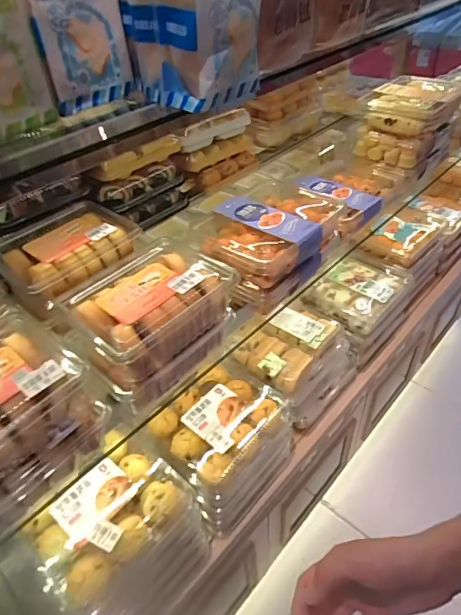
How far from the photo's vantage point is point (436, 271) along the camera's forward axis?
120.4cm

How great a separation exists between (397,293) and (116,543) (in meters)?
0.74

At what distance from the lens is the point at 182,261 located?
0.58m

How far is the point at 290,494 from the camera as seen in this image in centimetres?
102.9

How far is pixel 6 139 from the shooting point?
0.46 metres

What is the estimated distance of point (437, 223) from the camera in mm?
1158

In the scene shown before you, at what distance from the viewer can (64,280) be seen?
22.89 inches

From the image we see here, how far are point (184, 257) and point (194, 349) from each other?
130 millimetres

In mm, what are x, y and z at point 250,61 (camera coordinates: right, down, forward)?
(23, -289, 501)

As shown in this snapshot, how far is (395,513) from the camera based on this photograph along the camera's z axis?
1.54m

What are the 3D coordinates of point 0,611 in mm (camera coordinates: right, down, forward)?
(-362, 476, 696)

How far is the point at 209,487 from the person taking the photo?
67.6 cm

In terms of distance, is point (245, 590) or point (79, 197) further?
point (245, 590)

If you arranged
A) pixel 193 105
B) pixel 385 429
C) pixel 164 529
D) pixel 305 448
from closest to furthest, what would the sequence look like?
pixel 193 105 < pixel 164 529 < pixel 305 448 < pixel 385 429

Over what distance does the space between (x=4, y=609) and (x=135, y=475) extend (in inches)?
12.17

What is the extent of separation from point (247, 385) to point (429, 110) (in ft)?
2.03

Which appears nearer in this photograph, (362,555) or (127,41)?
(362,555)

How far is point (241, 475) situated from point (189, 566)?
0.18m

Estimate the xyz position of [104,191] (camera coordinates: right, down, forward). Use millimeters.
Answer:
(-242, -224, 825)

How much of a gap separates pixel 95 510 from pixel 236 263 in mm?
397

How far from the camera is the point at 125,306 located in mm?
511

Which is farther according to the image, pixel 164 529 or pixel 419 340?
pixel 419 340

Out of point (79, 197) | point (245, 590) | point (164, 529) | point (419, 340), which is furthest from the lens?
point (419, 340)
